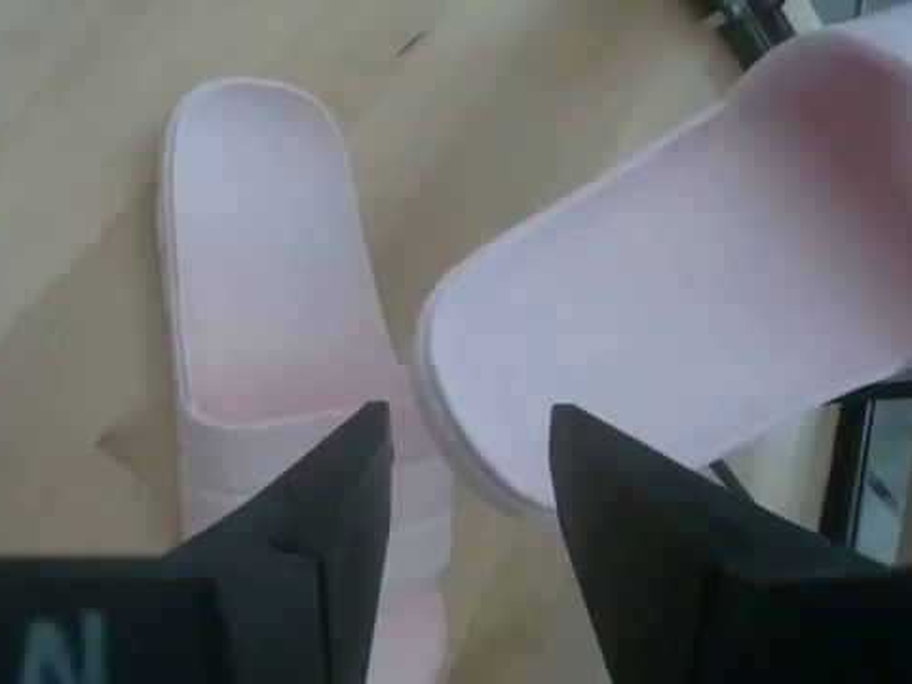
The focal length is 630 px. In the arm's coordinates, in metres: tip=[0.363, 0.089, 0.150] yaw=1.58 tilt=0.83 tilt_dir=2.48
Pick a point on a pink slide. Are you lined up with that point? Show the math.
Pink slide: pixel (774, 265)
Where the gripper would land, going straight down: (195, 473)
Error right in the picture ≈ 0.110 m
Error up in the picture ≈ 0.056 m
Picture right, in the arm's axes = (cos(yaw), sin(yaw)) = (cos(1.58), sin(1.58)) = (-0.009, 1.000)
Picture up, in the arm's axes = (-sin(yaw), cos(yaw)) = (-1.000, -0.009)
Move = error right × picture right + error up × picture up = 0.110 × (-0.009, 1.000) + 0.056 × (-1.000, -0.009) = (-0.057, 0.109) m
New position = tip + move = (0.363, 0.089) + (-0.057, 0.109) = (0.306, 0.198) m
Distance to move = √((-0.057)² + 0.109²) = 0.123 m
Lined up (within 0.02 m)? 0.123 ≥ 0.02, so no
